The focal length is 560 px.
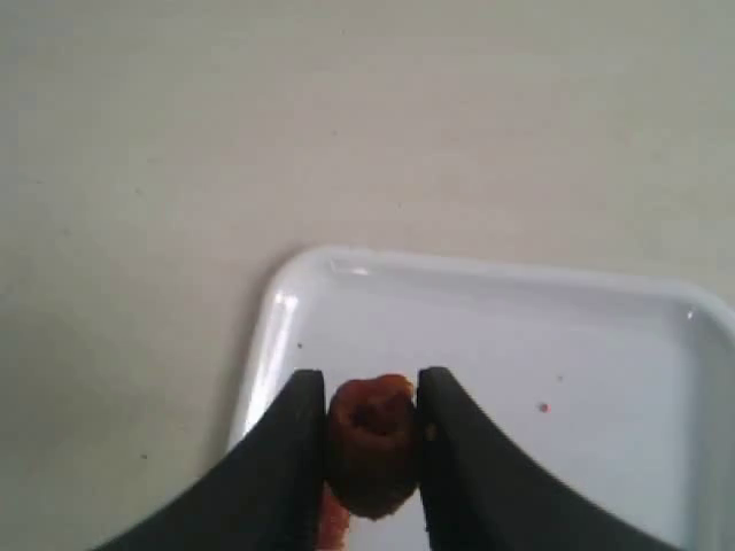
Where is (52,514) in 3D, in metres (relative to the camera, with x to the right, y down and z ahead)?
(-0.154, 0.129, 0.281)

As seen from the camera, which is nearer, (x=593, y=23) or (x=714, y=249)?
(x=714, y=249)

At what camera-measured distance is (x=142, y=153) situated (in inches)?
12.94

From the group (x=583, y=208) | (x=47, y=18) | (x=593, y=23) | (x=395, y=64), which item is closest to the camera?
(x=583, y=208)

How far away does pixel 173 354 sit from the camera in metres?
0.28

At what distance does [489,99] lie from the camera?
0.861 ft

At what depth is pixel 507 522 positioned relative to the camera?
65mm

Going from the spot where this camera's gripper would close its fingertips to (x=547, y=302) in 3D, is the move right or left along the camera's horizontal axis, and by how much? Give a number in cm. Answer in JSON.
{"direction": "right", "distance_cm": 7.1}

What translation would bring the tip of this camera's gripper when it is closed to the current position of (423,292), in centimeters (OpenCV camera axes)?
(2.3, -1.7, 12.5)

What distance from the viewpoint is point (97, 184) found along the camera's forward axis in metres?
0.34

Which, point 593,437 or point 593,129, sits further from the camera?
point 593,129

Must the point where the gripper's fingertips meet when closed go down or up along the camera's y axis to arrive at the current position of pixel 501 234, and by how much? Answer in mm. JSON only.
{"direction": "up", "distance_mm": 42}

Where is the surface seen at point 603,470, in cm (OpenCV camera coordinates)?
(8.6, 7.8, 20.6)

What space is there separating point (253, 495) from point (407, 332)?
0.570 ft

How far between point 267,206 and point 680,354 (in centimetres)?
19.3

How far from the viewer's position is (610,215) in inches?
9.07

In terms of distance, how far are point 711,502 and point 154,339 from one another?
247 millimetres

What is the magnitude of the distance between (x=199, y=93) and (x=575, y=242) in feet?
0.73

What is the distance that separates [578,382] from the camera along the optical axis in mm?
216

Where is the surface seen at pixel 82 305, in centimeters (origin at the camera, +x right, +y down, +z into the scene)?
(-15.5, 2.9, 31.2)

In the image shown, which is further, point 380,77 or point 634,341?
point 380,77

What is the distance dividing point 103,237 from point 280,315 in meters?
0.13

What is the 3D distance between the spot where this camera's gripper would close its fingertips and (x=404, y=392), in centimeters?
1.4

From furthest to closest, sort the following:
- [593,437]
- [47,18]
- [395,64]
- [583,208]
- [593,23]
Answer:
1. [47,18]
2. [395,64]
3. [593,23]
4. [583,208]
5. [593,437]

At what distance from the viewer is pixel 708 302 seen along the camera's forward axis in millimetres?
201

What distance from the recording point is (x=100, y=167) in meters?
0.34

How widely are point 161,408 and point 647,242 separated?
230 mm
